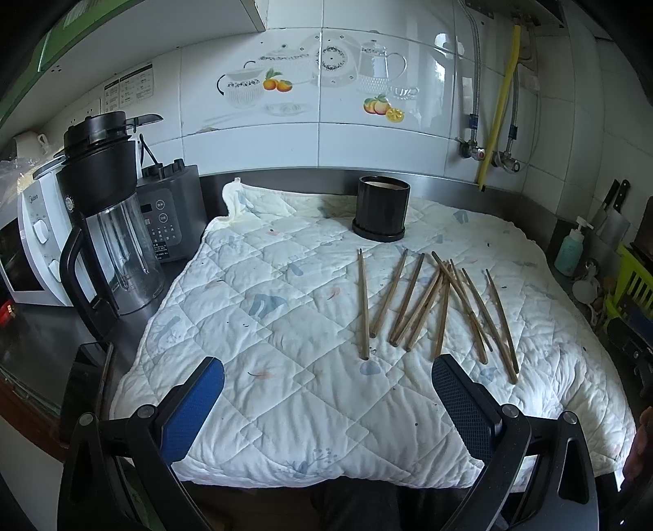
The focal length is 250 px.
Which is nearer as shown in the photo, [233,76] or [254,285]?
[254,285]

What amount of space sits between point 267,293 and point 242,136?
39.4cm

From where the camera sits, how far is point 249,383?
23.1 cm

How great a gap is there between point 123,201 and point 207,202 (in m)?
0.279

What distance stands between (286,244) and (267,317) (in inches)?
7.64

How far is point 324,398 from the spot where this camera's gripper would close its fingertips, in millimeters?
120

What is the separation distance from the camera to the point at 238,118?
1.494 feet

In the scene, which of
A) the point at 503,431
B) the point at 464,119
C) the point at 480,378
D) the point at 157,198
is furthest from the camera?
the point at 464,119

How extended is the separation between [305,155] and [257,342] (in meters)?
0.448

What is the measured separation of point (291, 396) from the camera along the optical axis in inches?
8.84

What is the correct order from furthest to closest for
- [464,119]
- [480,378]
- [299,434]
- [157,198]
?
[464,119], [157,198], [480,378], [299,434]

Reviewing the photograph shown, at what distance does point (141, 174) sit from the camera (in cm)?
38.7

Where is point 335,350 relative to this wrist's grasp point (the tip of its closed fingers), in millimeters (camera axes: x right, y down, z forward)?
(10, 39, 142)

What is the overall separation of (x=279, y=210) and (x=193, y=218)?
0.205 meters

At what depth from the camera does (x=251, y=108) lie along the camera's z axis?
44.6 cm

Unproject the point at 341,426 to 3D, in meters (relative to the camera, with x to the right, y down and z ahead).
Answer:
(0.013, 0.129, 0.202)

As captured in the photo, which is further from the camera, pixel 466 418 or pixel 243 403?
pixel 243 403

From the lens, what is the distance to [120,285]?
28.9 centimetres

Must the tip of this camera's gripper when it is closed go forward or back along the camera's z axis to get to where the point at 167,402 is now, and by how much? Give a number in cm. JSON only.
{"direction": "back", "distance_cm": 6.1}

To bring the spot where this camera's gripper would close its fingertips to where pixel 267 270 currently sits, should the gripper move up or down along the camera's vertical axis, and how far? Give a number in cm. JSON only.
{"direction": "up", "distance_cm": 5.6}

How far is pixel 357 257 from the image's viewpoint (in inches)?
17.07

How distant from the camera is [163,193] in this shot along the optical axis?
0.340 metres

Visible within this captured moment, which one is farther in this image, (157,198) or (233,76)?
(233,76)

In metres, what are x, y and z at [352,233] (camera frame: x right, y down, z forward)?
(0.053, -0.103, 0.510)

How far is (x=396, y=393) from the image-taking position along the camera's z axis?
9.00 inches

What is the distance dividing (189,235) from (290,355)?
313 millimetres

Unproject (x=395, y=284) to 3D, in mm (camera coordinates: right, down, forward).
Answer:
(103, 0, 370)
